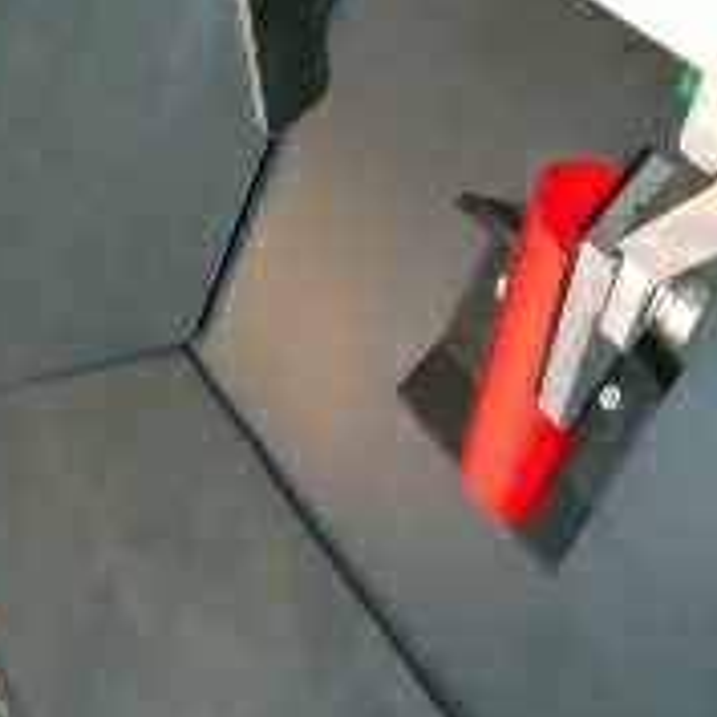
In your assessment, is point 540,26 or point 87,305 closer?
point 540,26

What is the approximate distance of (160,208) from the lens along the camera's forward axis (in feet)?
1.55

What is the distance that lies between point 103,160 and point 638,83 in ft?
1.17

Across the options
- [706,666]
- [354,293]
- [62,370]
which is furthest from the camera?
[62,370]

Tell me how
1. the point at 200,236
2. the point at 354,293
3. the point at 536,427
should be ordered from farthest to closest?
the point at 200,236, the point at 354,293, the point at 536,427

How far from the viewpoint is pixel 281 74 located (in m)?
0.16

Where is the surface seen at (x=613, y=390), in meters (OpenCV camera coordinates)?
(0.140, 0.013, 0.340)

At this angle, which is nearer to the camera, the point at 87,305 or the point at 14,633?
the point at 14,633

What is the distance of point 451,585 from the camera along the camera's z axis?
416 millimetres

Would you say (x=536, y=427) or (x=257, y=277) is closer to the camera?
(x=536, y=427)

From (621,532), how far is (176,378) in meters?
0.34

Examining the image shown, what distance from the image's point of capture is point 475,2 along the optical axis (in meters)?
0.38

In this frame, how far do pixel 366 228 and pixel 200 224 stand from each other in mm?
134

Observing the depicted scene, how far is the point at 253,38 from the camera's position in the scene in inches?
5.87

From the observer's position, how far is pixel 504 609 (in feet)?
1.30

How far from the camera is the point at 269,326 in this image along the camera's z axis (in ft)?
1.58

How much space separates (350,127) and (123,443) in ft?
0.83

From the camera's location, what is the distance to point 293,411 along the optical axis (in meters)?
0.47

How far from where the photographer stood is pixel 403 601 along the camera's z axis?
1.433ft

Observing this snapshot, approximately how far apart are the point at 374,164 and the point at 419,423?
0.13 metres

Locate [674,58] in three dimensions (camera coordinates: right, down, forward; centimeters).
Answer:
(16.7, -11.9, 32.3)

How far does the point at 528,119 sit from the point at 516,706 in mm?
274

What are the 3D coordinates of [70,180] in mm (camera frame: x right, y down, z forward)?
(-207, -97, 461)
